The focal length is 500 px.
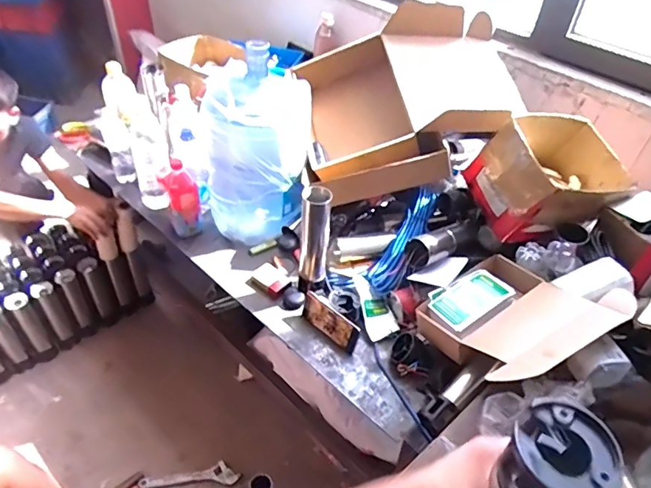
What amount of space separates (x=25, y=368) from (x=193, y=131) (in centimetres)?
105.6

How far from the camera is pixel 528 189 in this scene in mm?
1136

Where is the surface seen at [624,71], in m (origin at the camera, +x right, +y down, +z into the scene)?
(0.928, -0.535, 1.544)

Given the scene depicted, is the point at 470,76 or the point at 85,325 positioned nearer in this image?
the point at 470,76

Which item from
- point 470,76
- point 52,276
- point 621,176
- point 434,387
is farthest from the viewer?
point 52,276

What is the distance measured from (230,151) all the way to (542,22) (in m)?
1.108

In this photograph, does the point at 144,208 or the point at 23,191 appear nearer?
the point at 144,208

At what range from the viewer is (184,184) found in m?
1.335

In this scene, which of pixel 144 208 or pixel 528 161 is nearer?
pixel 528 161

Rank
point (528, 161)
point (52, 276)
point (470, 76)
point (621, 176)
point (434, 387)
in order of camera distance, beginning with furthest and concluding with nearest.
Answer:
1. point (52, 276)
2. point (470, 76)
3. point (621, 176)
4. point (528, 161)
5. point (434, 387)

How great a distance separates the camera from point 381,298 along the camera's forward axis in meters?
1.221

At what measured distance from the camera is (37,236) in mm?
1745

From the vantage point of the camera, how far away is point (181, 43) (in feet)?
6.530

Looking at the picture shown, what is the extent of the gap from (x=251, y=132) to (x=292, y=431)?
0.926 meters

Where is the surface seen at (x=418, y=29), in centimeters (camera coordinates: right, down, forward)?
(27.2, -62.7, 147.6)

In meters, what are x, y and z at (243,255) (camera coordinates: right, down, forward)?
(-0.223, 0.033, 1.362)

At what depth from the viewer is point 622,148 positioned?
1492 millimetres

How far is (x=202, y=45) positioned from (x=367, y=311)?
144.0cm

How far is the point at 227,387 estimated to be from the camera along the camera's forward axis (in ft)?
5.560

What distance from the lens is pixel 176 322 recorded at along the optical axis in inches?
72.78

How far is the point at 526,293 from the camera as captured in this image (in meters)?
1.071

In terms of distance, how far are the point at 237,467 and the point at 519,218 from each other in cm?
109.1

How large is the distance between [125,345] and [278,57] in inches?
52.13
